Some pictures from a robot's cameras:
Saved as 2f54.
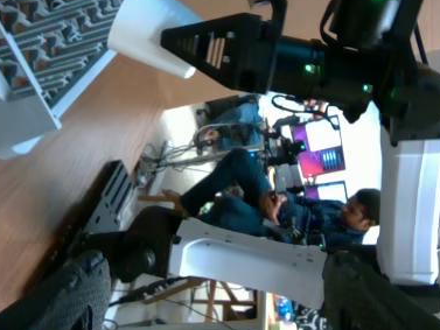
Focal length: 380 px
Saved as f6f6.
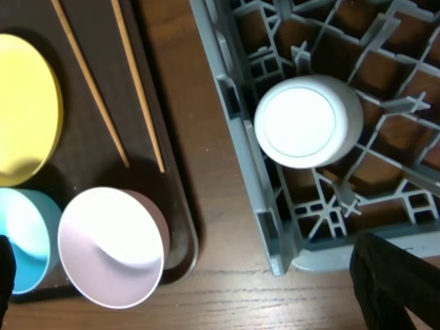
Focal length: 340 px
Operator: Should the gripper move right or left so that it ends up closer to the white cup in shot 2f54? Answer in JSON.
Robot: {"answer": "left"}
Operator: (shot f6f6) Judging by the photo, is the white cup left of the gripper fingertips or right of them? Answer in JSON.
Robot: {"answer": "right"}
